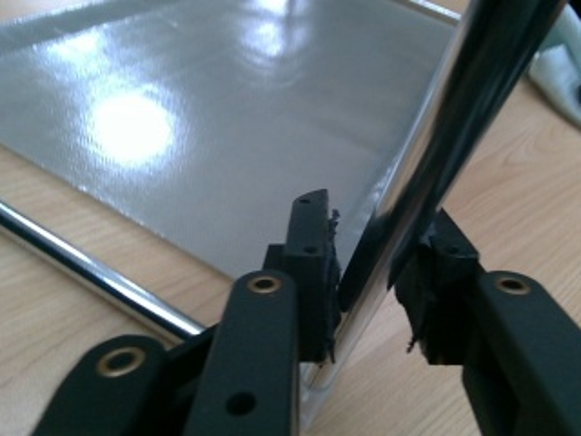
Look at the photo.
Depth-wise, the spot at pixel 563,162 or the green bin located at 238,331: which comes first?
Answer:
There isn't a green bin in this view.
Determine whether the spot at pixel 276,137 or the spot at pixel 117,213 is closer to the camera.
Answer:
the spot at pixel 117,213
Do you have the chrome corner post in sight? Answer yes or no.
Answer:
yes
